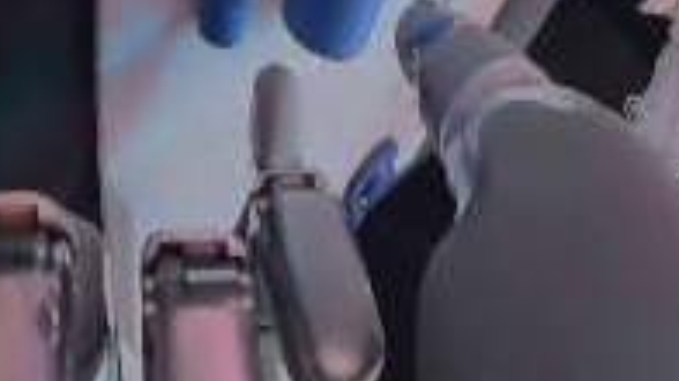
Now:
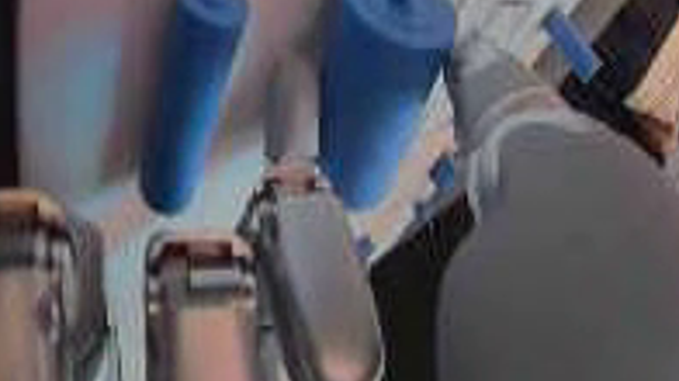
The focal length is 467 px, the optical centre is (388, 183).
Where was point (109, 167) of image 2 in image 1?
[173, 17]
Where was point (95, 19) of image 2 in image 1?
out of view
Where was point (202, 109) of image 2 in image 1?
out of view
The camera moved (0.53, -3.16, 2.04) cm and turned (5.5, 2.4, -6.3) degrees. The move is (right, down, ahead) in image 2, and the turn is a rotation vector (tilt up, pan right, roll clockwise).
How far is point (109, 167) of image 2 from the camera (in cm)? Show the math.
Same point in image 1: (173, 17)
Lens distortion: too large to triangulate
Depth ~ 10.4 cm
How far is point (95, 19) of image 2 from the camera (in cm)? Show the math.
Same point in image 1: out of view, so can't triangulate
Depth ~ 7.5 cm
